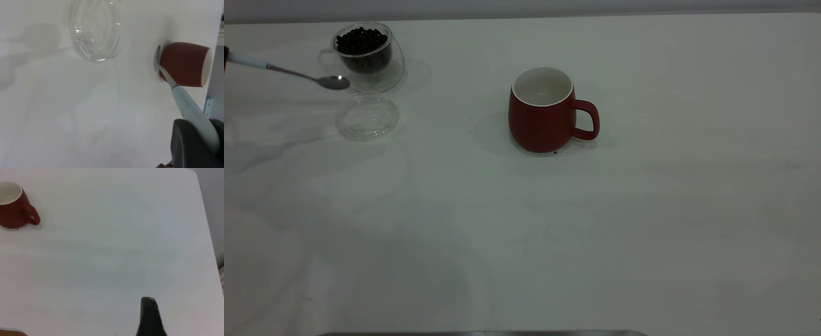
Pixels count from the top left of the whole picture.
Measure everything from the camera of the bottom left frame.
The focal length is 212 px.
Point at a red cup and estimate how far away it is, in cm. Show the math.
Position in the image: (12, 204)
Edge pixels: (20, 185), (20, 227)
Size in pixels = 227 - 185 = 42 px
True size ≈ 10.4 cm
Distance = focal length × true size / size in pixels = 212 × 10.4 / 42 = 52.5 cm
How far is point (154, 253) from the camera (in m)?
0.54
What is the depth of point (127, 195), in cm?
64.2
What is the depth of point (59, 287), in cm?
48.1
